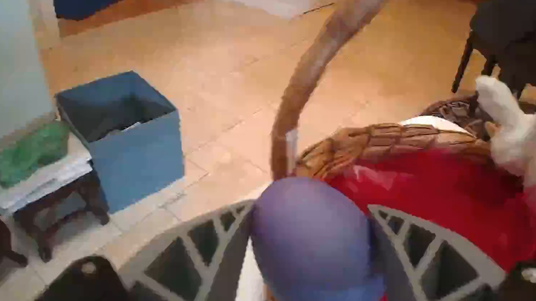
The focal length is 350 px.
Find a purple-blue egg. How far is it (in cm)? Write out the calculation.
Position in the image: (312, 237)
Endpoints: (259, 267), (370, 238)
Span in pixels = √((370 − 259)² + (267 − 238)²) = 115 px
Actual span ≈ 3.9 cm
Distance = focal length × actual span / span in pixels = 350 × 3.9 / 115 = 11.9 cm
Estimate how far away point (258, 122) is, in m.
1.800
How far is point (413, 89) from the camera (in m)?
2.341
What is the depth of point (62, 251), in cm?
103.7
